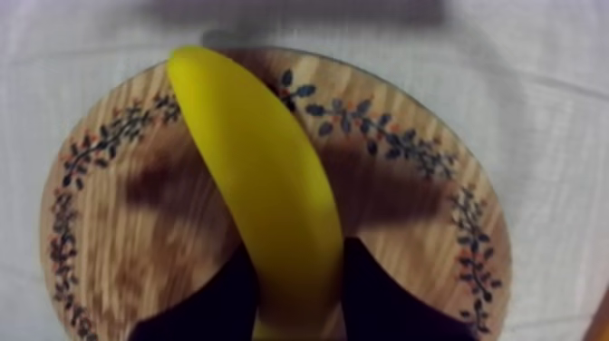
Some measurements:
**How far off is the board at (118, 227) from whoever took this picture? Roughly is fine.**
18 centimetres

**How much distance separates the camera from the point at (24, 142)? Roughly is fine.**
17 centimetres

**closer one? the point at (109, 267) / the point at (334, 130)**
The point at (334, 130)

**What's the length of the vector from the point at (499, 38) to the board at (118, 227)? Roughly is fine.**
24 centimetres

